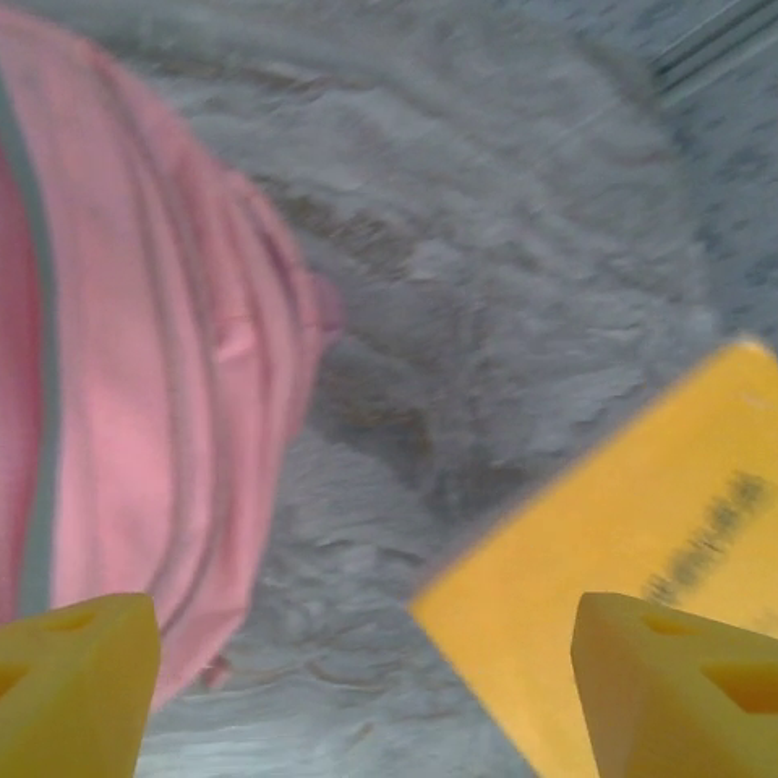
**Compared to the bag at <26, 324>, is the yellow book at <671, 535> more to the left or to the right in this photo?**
right

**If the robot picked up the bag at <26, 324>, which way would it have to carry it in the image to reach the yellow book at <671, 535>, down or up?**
down

